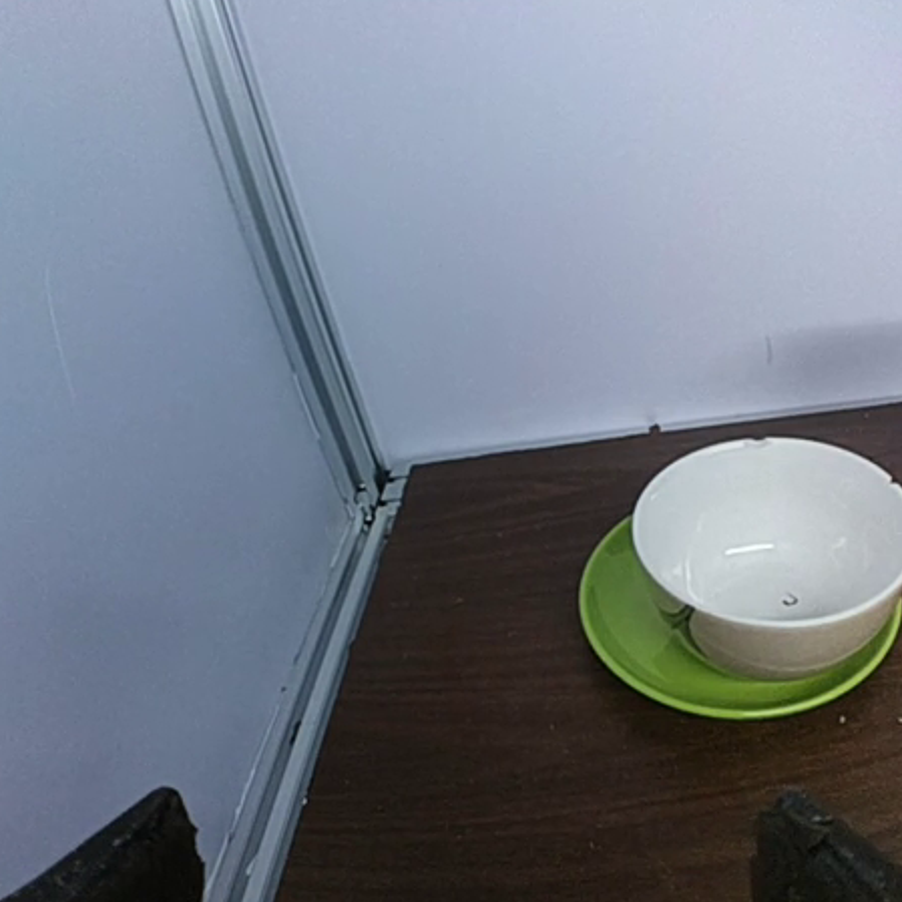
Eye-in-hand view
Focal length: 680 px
Tell me the along-axis distance from the gripper's tips to the green saucer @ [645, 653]. Measure in inches. Reply in plain English.
6.5 in.
lateral offset of the green saucer from the gripper fingers, in inches? Reply in plain English.
Just about 2.9 in to the right.
